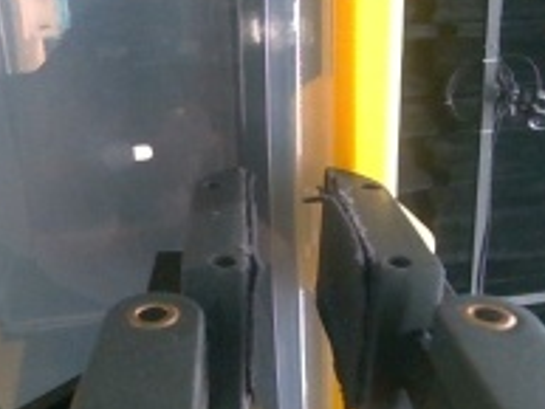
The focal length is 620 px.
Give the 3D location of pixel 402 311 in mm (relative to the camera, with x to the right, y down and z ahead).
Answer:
(16, 14, 79)

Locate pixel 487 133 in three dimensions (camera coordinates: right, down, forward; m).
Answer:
(0.654, -0.216, 1.920)

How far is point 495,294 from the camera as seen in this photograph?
2.136 m

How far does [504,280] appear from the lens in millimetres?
2130

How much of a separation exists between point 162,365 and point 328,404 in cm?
5.4

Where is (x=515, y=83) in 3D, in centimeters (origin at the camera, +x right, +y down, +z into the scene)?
(71.8, -36.1, 186.6)

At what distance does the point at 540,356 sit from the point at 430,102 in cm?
192.6

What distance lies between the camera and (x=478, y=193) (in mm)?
1991

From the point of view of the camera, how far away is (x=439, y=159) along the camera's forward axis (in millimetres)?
1959

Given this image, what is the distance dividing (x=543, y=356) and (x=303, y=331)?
0.044 m

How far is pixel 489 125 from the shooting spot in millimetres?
1907

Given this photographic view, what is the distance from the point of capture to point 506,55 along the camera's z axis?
6.173ft

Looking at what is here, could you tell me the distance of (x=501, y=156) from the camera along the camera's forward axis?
2.000 m

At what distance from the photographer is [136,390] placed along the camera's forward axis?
60mm

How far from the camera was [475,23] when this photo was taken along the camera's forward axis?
6.127ft
